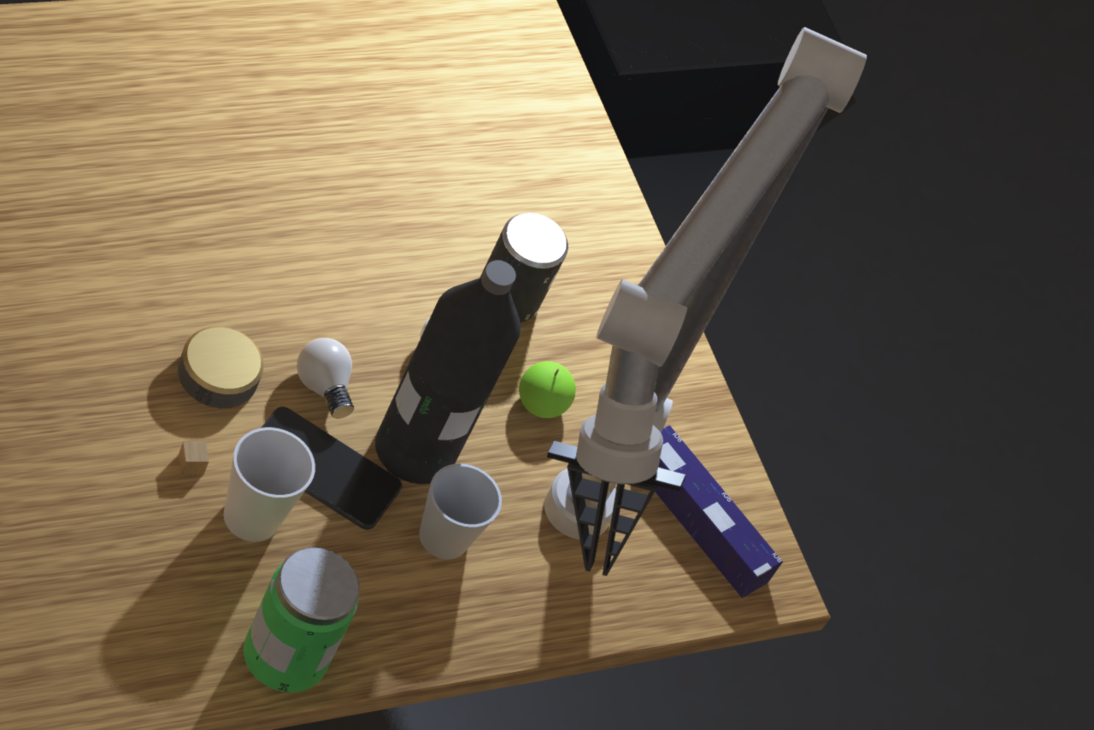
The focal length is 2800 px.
[request] Estimate the real-world distance between the box at (715,520) and the spot at (549,242). No need to be exact. Use a full sentence.
[reply] The box at (715,520) and the spot at (549,242) are 1 ft apart.
[request] Estimate the real-world distance between the bottle at (449,376) and the block at (193,457). No need to be exact. Use a full sentence.
[reply] The bottle at (449,376) and the block at (193,457) are 1 ft apart.
[request] Estimate the real-world distance between the can at (220,367) and the spot at (1091,430). No need to be exact. Use a full sentence.
[reply] The can at (220,367) and the spot at (1091,430) are 7 ft apart.
[request] Estimate the real-world distance between the spot at (671,305) and the spot at (424,131). No need to be exact. Use a full sentence.
[reply] The spot at (671,305) and the spot at (424,131) are 3 ft apart.
[request] the depth at the bottle at (449,376)? No need to be exact. Tell me briefly.
[reply] The scene depth at the bottle at (449,376) is 9 ft.
[request] Is distance camera to the can at (220,367) smaller than 20 ft?
[reply] Yes
[request] How far is the spot at (802,44) from the spot at (261,502)? No need to be exact. Use a full sentence.
[reply] The real-world distance between the spot at (802,44) and the spot at (261,502) is approximately 2 ft.
[request] how far away is the spot at (671,305) from the camera in this shot
No need to be exact. Use a full sentence.
[reply] In camera coordinates, the spot at (671,305) has a depth of 8 ft.
